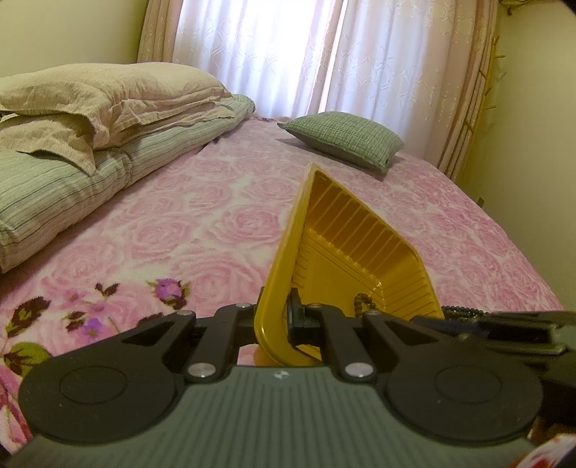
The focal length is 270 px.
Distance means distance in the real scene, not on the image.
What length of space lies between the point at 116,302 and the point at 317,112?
6.262 ft

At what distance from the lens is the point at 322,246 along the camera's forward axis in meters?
0.344

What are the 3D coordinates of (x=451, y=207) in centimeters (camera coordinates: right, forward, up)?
(56.9, 75.8, 6.4)

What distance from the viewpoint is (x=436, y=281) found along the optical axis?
1.299 feet

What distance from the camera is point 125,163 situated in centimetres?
41.8

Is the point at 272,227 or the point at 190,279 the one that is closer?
the point at 190,279

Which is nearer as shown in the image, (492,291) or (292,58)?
(492,291)

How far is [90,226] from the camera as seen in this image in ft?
1.131

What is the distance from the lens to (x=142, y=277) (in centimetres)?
28.8

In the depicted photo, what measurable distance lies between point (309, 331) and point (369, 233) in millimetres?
290

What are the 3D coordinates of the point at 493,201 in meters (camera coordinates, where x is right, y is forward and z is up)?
(1.745, 1.675, 0.205)

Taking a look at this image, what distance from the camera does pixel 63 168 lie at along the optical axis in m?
0.285

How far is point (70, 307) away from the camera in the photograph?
0.705 ft

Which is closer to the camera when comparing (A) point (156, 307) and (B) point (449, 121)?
(A) point (156, 307)

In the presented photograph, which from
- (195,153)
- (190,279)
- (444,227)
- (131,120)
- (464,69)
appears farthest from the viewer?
(464,69)

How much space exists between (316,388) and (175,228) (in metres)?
0.381

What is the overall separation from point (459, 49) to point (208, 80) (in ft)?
6.557

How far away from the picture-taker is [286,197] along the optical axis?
57.7cm

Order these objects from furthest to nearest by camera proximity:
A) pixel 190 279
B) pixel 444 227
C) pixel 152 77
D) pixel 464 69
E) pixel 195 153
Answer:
pixel 464 69
pixel 195 153
pixel 444 227
pixel 152 77
pixel 190 279

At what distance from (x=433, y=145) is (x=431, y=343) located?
2.257 meters

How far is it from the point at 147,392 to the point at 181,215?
40.9 centimetres

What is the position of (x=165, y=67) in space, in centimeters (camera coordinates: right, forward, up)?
(-34.0, 63.9, 47.3)

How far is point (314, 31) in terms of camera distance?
61.18 inches
